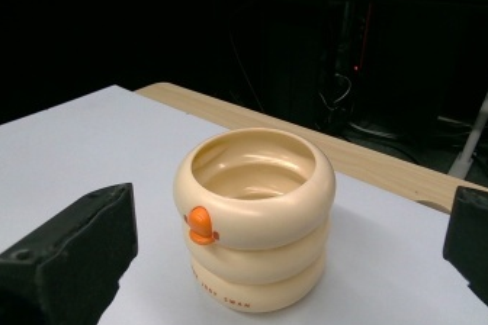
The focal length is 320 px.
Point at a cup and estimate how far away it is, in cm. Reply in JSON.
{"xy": [256, 214], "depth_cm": 16.7}
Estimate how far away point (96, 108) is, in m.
0.503
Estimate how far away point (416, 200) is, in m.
0.336
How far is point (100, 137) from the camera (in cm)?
42.6
